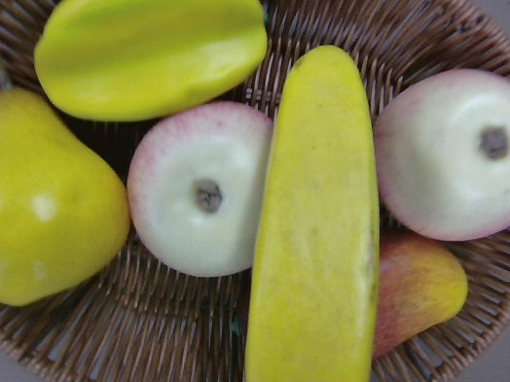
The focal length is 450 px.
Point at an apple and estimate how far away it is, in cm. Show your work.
Pixel: (199, 165)
Edge pixels: (181, 271), (207, 103)
Apparent size = sqrt((207 - 181)**2 + (271 - 103)**2) = 170 px
True size ~ 7.2 cm
Distance from the camera = focal length * true size / apparent size = 450 * 7.2 / 170 = 19.1 cm
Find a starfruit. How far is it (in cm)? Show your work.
Pixel: (151, 41)
Edge pixels: (37, 74), (262, 8)
Apparent size = sqrt((262 - 37)**2 + (74 - 8)**2) = 234 px
True size ~ 9.9 cm
Distance from the camera = focal length * true size / apparent size = 450 * 9.9 / 234 = 19.0 cm
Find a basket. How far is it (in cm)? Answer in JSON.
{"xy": [142, 337], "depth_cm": 23.9}
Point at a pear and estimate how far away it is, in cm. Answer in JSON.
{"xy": [38, 217], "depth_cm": 16.9}
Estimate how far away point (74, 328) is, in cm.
23.0
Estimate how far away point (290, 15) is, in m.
0.23
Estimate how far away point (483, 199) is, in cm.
19.1
